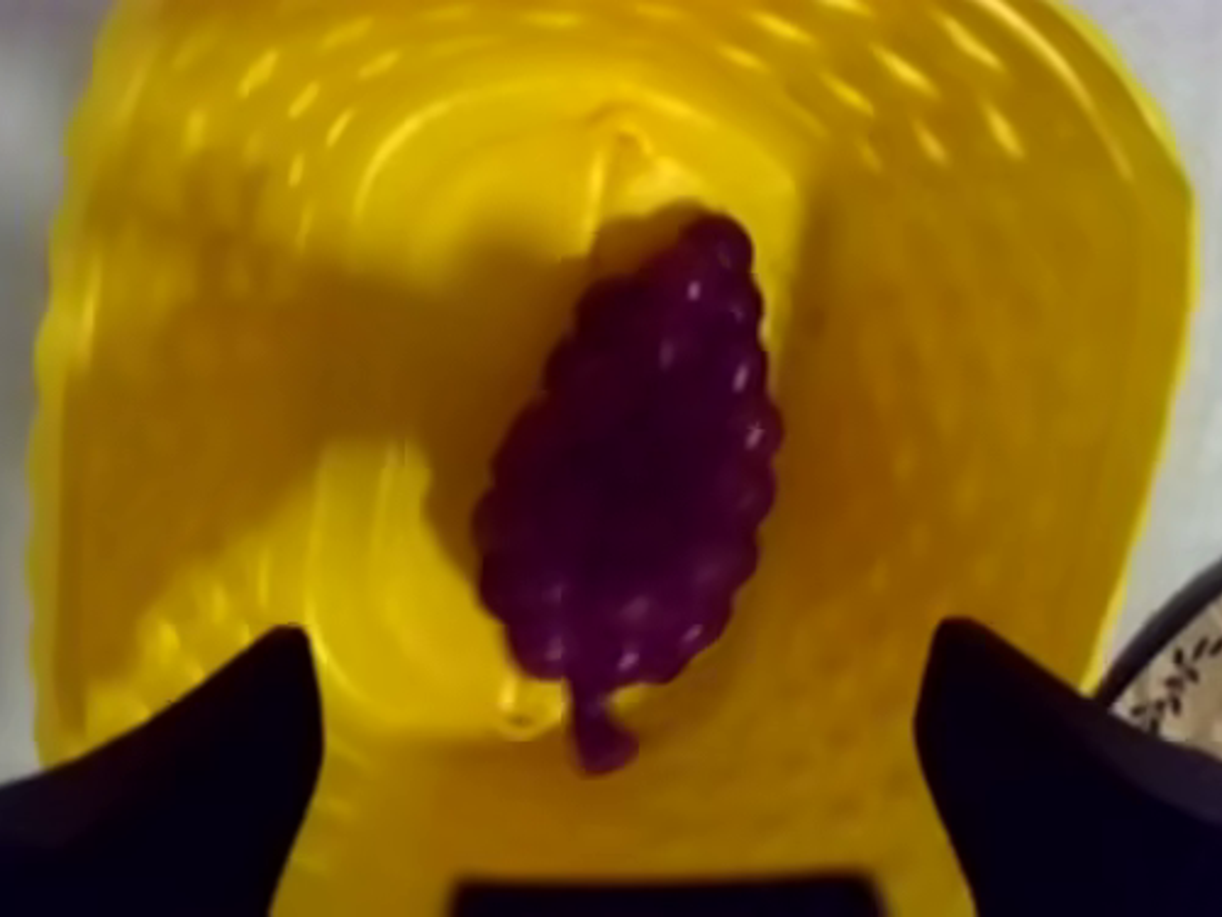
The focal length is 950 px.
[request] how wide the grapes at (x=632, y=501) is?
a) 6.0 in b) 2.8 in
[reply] b
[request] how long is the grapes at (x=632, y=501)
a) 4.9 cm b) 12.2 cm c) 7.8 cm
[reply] b
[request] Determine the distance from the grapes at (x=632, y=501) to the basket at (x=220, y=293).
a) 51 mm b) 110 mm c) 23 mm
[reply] b
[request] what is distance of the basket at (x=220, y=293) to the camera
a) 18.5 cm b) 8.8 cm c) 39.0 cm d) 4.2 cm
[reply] a
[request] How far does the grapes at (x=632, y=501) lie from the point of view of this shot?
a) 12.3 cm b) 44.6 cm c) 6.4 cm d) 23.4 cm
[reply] d
